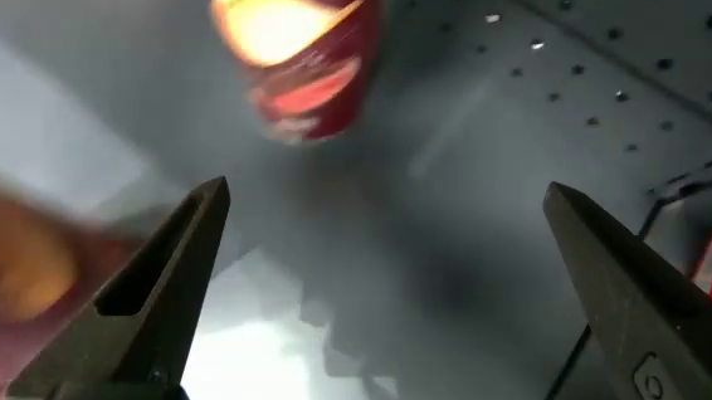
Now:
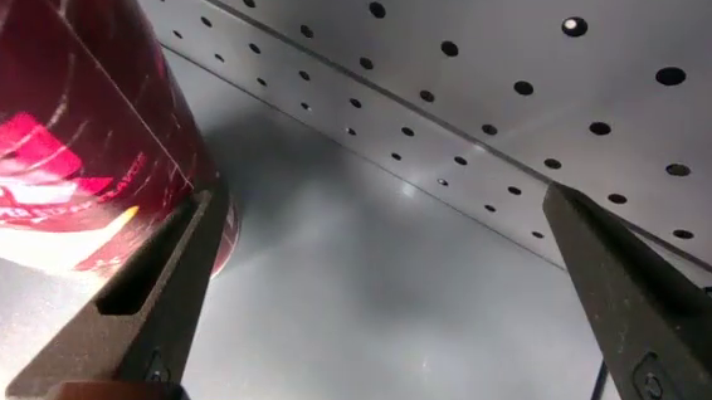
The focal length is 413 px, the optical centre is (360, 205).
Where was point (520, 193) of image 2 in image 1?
[582, 74]
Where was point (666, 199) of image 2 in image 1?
[707, 61]
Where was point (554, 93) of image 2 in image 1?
out of view
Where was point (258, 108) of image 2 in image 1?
hidden
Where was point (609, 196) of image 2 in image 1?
[657, 63]
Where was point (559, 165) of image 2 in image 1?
[619, 35]
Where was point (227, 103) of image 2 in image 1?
hidden
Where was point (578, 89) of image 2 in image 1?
out of view
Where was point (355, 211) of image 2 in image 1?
[436, 95]
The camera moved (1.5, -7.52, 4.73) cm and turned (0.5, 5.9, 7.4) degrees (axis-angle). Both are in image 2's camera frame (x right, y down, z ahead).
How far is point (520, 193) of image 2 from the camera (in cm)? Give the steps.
Match in image 1: (582, 74)
Lens distortion: small
Corrected for the turn = (582, 74) rotated by (-0.5, -5.9, -7.4) degrees = (512, 60)
Disparity in y = 60 - 193 = -133 px
Pixels from centre = 60 - 205 = -145 px
Depth = (focal length × move down - pixels from centre × move ahead) / disparity = (413 × (-7.52) - (-145) × 4.73) / (-133) = (-3105.76 - (-685.85)) / (-133) = -2419.91 / (-133) = 18.2 cm
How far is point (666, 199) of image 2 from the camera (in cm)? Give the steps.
Match in image 1: (707, 61)
Lens distortion: small
Corrected for the turn = (707, 61) rotated by (-0.5, -5.9, -7.4) degrees = (620, 38)
Disparity in y = 38 - 199 = -161 px
Pixels from centre = 38 - 205 = -167 px
Depth = (focal length × move down - pixels from centre × move ahead) / disparity = (413 × (-7.52) - (-167) × 4.73) / (-161) = (-3105.76 - (-789.91)) / (-161) = -2315.85 / (-161) = 14.4 cm
